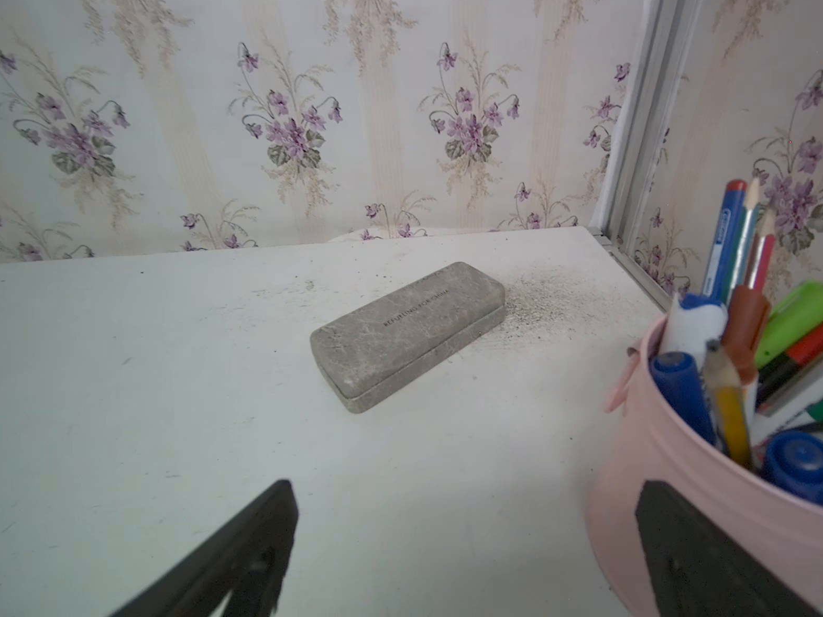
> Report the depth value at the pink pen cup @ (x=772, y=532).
10.8 cm
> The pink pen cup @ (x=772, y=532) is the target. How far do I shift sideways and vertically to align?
9.4 cm to the right and 2.0 cm down
